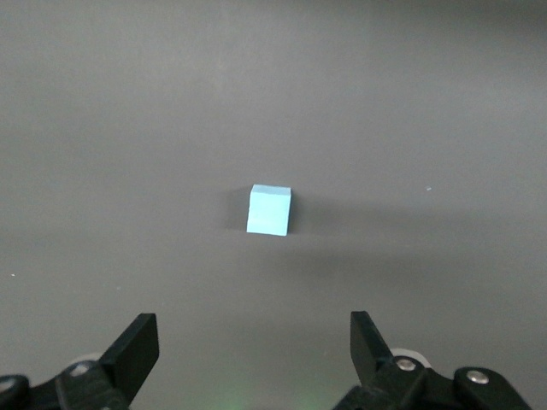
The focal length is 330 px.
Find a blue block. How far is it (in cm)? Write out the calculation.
Location: (270, 201)
Edges: (266, 233), (271, 186)
Span in the image = √((271 - 266)² + (233 - 186)²) = 47 px
True span ≈ 7.1 cm
Depth = focal length × true span / span in the image = 330 × 7.1 / 47 = 49.9 cm
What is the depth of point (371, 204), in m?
0.53
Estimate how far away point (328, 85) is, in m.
0.49
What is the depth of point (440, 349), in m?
0.60
